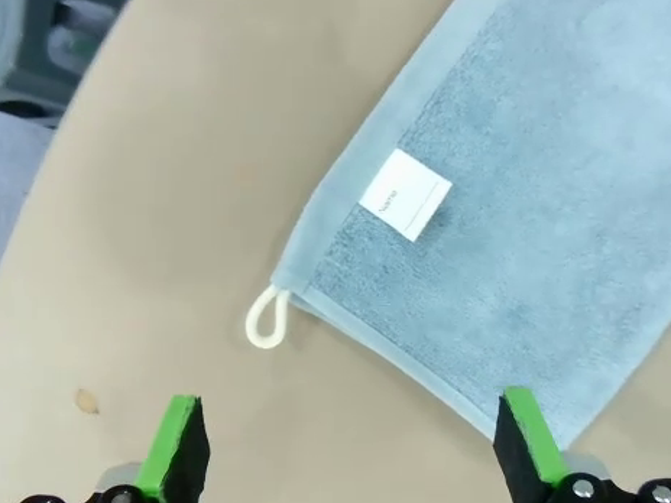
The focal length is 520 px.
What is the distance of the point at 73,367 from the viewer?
29.2cm

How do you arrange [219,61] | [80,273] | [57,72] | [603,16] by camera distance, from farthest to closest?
[57,72], [80,273], [219,61], [603,16]

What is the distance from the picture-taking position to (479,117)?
0.762ft

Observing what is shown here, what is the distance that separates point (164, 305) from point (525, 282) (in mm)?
187

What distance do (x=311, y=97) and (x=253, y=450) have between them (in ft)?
0.62

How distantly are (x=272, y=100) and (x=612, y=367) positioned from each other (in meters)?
0.22

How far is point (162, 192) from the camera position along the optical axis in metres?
0.27

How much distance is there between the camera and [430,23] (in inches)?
9.09

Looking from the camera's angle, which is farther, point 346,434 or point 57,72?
point 57,72

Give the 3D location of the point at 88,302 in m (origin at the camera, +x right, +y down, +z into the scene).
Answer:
(-0.145, 0.030, 0.284)

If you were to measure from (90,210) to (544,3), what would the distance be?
0.866 feet

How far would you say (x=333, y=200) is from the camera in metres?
0.25

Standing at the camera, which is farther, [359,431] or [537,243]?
[359,431]

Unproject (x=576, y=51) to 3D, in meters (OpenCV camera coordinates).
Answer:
(0.114, -0.096, 0.219)

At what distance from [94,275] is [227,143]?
0.11m

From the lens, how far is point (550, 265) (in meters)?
0.23

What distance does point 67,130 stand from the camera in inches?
10.82

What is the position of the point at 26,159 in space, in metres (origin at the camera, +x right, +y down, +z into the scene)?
(-0.852, -0.254, 1.261)

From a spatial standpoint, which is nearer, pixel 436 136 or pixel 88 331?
pixel 436 136

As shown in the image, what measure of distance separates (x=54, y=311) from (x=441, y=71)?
10.22 inches

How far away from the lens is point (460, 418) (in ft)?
0.82

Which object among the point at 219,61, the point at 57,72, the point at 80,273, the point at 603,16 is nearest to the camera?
the point at 603,16

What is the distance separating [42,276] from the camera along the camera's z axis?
28.9cm
